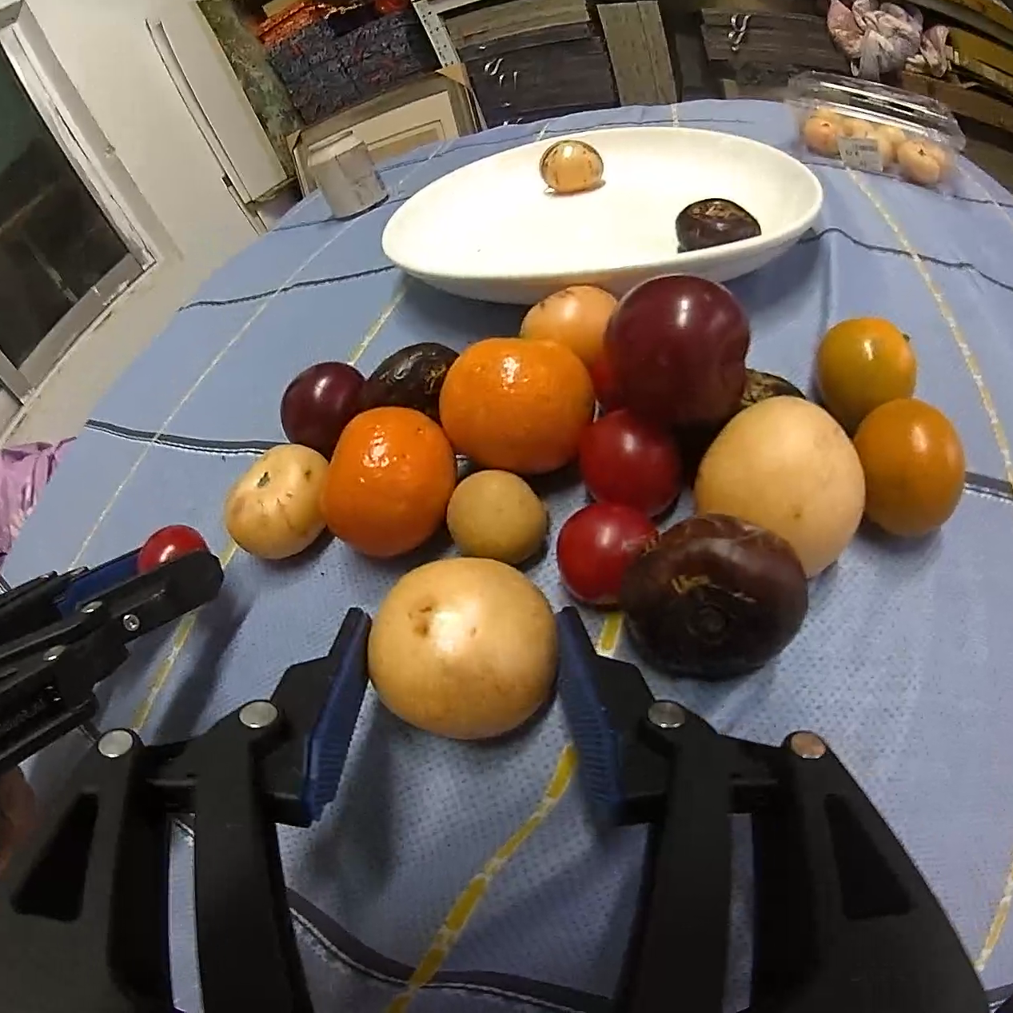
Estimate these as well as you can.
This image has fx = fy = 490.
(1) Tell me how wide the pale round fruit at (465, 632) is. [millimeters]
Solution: approximately 42 millimeters
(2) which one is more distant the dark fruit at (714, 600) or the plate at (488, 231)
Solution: the plate
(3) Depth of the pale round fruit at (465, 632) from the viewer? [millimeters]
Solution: approximately 98 millimeters
